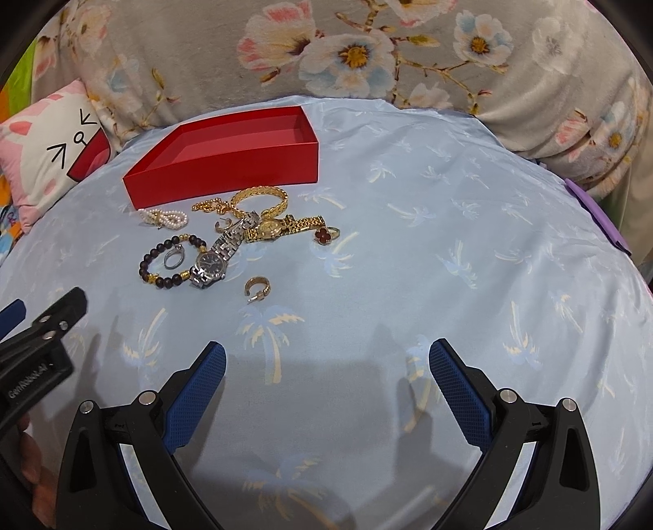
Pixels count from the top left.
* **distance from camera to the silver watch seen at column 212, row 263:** 17.4 cm
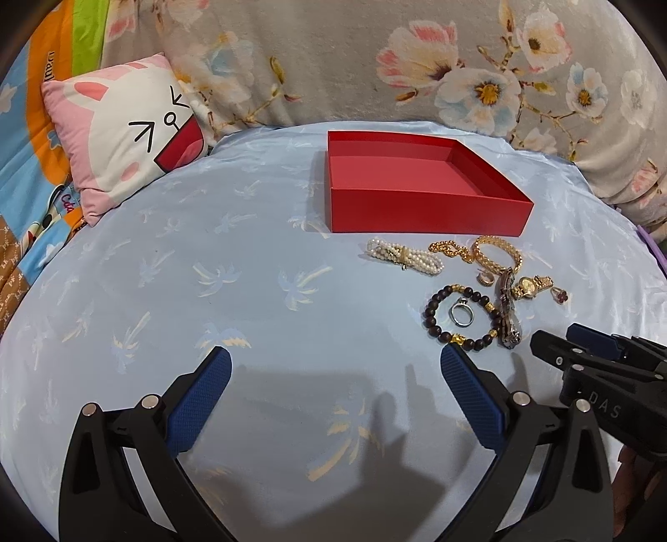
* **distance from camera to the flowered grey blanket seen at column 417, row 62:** 38.6 cm
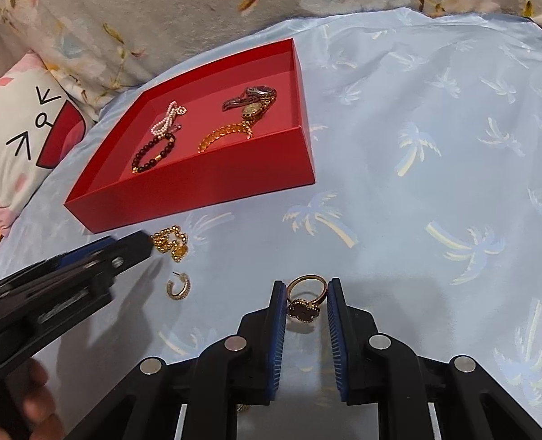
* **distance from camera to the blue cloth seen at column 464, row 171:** 16.2 cm
